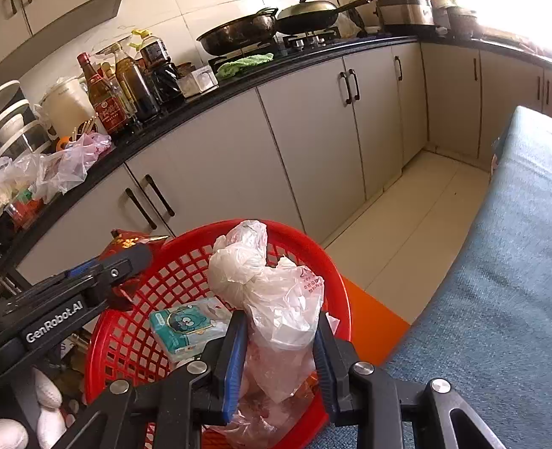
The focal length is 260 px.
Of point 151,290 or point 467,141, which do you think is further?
point 467,141

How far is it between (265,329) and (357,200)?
112.2 cm

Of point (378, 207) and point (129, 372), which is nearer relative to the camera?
point (129, 372)

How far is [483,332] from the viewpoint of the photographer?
0.09 meters

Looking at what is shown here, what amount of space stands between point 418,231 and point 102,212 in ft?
3.81

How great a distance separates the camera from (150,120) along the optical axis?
1.823 feet

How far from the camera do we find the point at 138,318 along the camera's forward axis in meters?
0.21

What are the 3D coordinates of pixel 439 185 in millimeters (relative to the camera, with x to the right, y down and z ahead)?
(878, -231, 1205)

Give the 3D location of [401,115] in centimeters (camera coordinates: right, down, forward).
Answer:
(62.3, -56.4, 112.4)

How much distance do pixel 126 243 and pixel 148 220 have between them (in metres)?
0.47

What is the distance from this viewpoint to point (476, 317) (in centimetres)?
10.2

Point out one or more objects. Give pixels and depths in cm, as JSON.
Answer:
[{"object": "crumpled white plastic bag", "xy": [276, 296], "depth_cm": 10.8}, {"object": "tissue pack", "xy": [188, 329], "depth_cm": 20.4}]

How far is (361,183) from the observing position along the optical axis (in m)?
1.11

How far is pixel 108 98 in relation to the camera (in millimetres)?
535

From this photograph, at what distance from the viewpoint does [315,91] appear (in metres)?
0.77

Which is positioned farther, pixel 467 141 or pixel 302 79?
pixel 467 141

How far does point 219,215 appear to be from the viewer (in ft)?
2.38

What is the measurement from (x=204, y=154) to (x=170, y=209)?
162 millimetres
